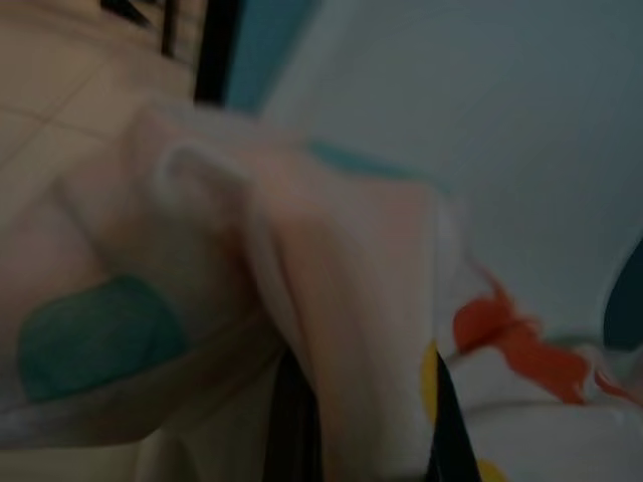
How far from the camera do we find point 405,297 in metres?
0.062

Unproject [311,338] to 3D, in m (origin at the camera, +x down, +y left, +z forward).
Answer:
(0.015, 0.002, 0.063)

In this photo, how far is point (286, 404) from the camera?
65 mm

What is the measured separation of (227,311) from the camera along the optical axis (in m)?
0.079

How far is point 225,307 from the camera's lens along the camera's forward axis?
0.259 feet

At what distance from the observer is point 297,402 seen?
0.064 metres

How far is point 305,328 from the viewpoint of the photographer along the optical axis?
6.3cm

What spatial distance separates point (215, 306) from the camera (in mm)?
80

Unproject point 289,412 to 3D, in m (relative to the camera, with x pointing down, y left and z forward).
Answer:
(0.027, 0.005, 0.064)

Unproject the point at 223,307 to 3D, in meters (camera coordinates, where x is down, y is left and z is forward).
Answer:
(0.013, 0.020, 0.079)

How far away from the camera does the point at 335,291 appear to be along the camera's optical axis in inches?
2.42

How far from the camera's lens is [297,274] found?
63mm
